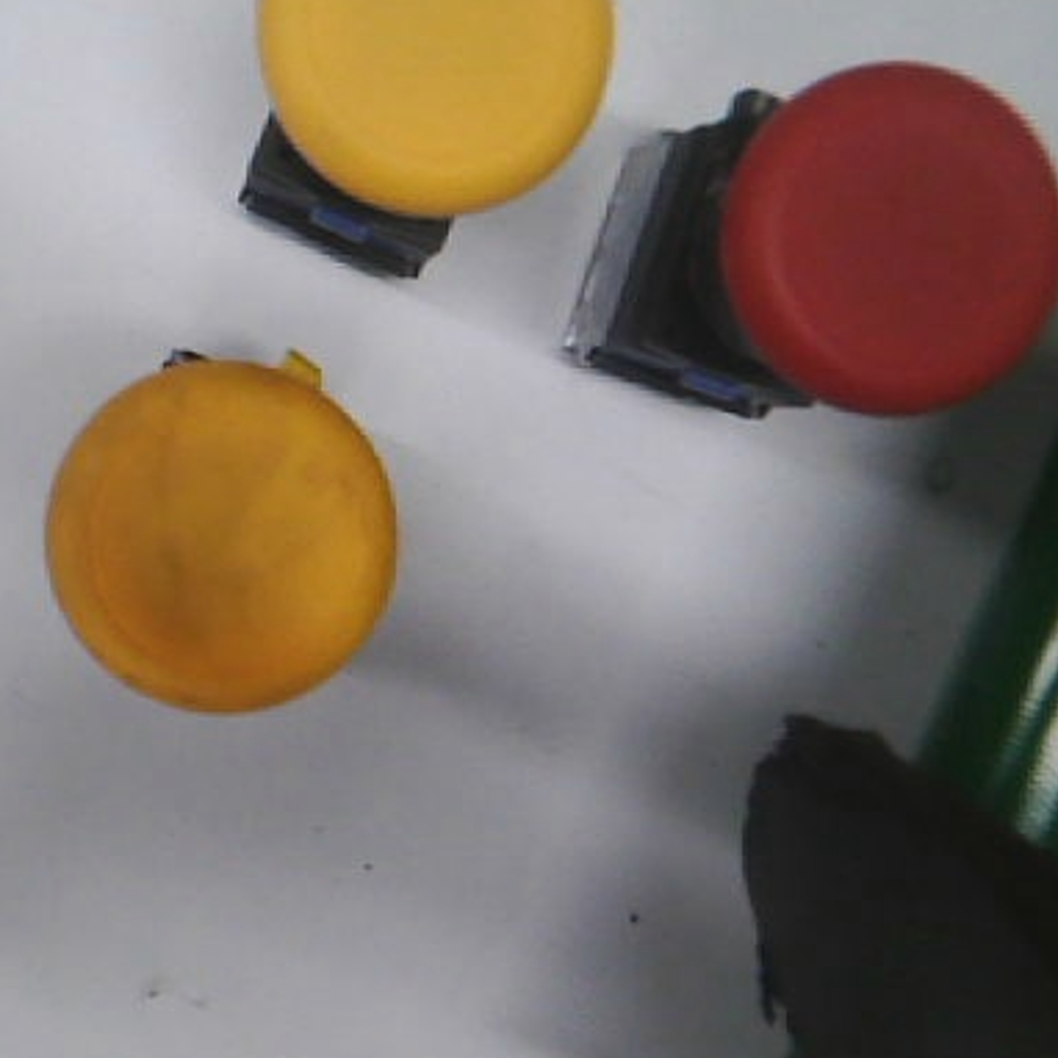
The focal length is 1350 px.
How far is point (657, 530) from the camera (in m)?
0.228
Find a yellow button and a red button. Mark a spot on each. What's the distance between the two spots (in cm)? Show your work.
Yellow button: pixel (436, 34), depth ≈ 14.4 cm
Red button: pixel (893, 206), depth ≈ 14.9 cm
Offset in the image plane ≈ 5.3 cm
Depth offset = 14.9 - 14.4 = 0.5 cm
Distance = √(offset in the image plane² + depth offset²) = √(5.3² + 0.5²) = 5.3 cm
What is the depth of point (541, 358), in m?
0.224
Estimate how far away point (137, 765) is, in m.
0.225
